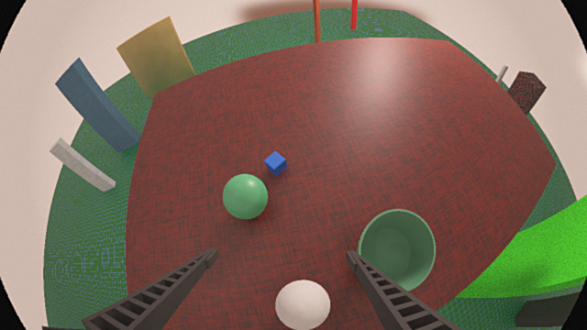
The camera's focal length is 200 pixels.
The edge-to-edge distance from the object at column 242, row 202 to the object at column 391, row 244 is 136 mm.
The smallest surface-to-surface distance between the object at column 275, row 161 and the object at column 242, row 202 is 30 mm.
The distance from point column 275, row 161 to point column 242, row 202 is 95 mm.
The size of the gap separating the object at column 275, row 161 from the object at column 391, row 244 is 163 mm.
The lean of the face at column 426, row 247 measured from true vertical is 8 deg.
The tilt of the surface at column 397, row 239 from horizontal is 0 deg.
